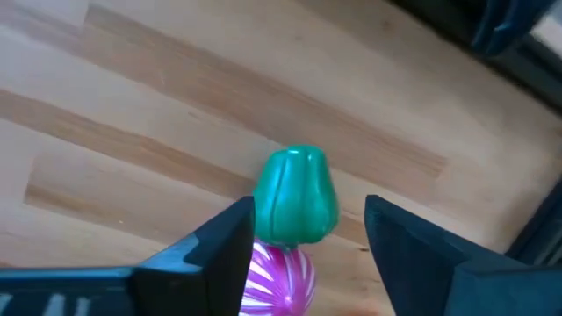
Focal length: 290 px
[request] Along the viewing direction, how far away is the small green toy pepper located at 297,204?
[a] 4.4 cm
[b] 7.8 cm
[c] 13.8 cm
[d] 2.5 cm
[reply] c
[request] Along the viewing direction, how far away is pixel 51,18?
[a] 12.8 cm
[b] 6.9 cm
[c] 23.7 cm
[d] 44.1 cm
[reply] a
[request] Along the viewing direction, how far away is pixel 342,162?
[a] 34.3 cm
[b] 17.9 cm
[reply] b
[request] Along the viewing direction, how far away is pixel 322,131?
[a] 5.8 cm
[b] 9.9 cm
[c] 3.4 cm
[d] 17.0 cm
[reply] d
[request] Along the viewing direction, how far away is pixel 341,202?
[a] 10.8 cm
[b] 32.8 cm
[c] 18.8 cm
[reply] c
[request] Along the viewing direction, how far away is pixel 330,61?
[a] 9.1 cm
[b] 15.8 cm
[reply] b
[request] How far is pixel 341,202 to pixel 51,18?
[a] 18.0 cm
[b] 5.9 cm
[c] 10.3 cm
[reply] a
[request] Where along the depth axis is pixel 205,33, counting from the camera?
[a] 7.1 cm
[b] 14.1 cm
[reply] b
